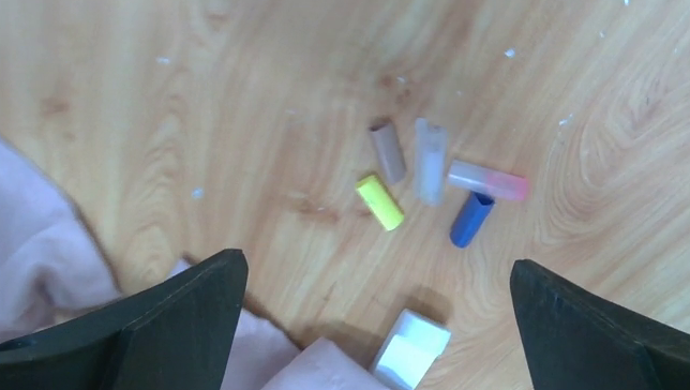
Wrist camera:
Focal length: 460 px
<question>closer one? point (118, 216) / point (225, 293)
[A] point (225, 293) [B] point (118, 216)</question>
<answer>A</answer>
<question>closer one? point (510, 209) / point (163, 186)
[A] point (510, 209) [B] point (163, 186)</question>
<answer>A</answer>
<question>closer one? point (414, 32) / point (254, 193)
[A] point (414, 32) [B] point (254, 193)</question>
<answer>A</answer>
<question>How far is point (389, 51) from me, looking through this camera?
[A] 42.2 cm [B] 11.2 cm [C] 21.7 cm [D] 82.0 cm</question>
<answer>C</answer>
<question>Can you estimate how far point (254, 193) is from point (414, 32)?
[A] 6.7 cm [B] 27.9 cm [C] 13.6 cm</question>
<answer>C</answer>
